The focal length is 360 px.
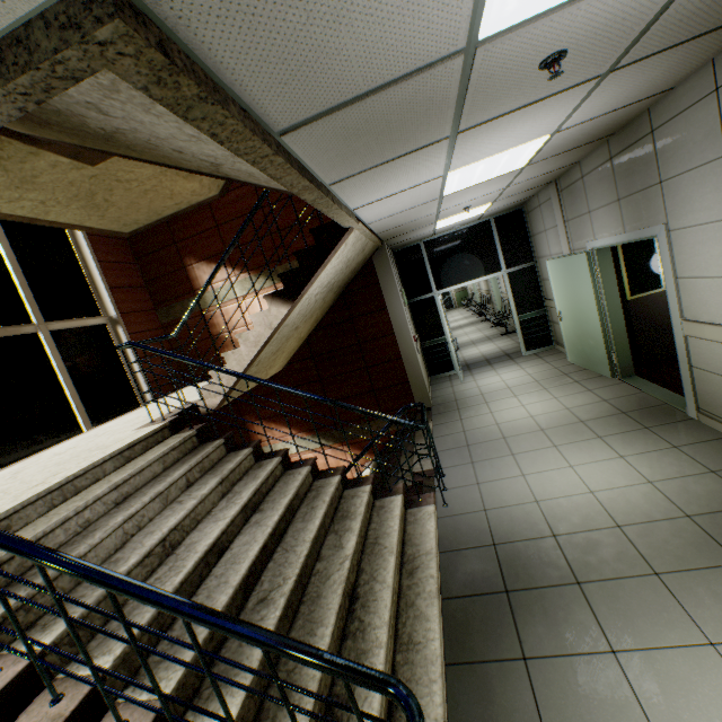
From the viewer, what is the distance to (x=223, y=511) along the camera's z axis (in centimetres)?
305

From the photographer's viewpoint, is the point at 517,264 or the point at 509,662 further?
the point at 517,264

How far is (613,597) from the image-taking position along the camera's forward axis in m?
2.42

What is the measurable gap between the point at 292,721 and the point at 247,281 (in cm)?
681

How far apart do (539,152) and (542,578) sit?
4048 mm

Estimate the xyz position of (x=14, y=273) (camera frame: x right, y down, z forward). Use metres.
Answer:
(-5.13, -1.29, 5.34)

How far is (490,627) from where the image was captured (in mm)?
2479

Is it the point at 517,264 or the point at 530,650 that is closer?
the point at 530,650

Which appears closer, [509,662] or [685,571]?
[509,662]

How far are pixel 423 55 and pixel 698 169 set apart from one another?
3.09 metres

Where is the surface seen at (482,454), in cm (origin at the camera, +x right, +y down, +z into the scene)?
(160, 123, 476)

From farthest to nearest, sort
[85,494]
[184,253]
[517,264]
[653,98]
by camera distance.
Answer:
[517,264] > [184,253] > [653,98] > [85,494]

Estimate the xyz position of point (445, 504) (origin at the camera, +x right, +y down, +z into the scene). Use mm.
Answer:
(915, 1566, 3930)

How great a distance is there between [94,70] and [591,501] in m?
4.25

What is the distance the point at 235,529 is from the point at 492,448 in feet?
11.0

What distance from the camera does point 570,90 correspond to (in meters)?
2.44

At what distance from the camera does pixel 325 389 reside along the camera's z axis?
746 centimetres

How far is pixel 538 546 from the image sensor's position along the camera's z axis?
9.91 feet

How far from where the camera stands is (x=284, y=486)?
3.56 m

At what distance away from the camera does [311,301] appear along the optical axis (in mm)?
5168

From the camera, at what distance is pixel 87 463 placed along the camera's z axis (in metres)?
3.20

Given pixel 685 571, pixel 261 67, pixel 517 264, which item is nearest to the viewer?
pixel 261 67

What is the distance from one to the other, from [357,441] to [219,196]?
5537 mm
